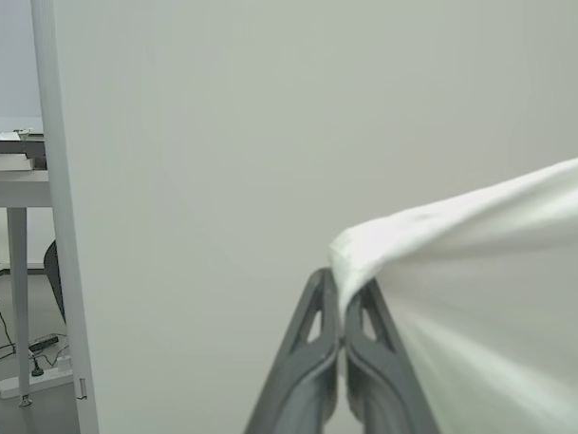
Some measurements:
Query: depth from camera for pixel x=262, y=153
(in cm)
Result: I'd estimate 61.9 cm.
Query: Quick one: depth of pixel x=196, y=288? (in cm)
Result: Pixel x=196, y=288 sits about 65.6 cm away.
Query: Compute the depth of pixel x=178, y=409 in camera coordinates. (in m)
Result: Close to 0.691 m.
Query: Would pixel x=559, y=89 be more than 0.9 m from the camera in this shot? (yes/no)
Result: no
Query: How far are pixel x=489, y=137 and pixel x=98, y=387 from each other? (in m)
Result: Around 0.665 m.
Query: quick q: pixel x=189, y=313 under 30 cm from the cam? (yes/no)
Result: no
